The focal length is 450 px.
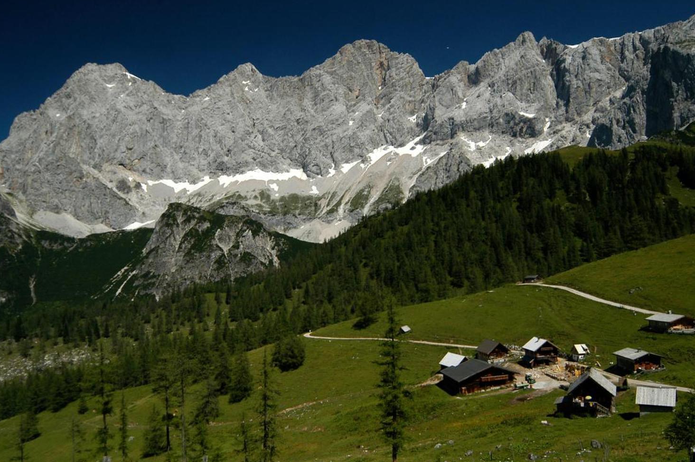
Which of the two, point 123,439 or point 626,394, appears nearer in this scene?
point 626,394

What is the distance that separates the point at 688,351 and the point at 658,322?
943 centimetres

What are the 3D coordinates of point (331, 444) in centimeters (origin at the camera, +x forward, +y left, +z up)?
(5678, 199, -2793)

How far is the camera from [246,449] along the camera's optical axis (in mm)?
45839

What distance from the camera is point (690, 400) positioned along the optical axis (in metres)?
28.9

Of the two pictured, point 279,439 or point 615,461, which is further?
point 279,439

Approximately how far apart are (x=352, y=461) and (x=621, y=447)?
2591 cm

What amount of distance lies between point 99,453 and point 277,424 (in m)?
34.5

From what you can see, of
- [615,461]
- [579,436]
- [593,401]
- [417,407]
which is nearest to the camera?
[615,461]

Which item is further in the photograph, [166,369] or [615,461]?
[166,369]

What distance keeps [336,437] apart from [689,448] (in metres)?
41.7

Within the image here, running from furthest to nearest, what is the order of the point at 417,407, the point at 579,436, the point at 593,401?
the point at 417,407 > the point at 593,401 > the point at 579,436

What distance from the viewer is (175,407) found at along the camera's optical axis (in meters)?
77.2

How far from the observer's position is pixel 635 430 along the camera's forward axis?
42760 millimetres

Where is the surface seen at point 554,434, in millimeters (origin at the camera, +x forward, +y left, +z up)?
(45315, -22178, -21815)

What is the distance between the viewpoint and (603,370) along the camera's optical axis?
68586 millimetres

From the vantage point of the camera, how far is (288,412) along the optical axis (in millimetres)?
74633

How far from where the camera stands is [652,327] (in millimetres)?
74992

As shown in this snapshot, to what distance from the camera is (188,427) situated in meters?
74.8

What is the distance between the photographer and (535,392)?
63.8 m

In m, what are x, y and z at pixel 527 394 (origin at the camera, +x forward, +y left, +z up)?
(63.42, -26.81, -24.34)

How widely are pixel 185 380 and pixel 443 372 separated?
40.6 m

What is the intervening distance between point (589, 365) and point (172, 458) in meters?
66.7
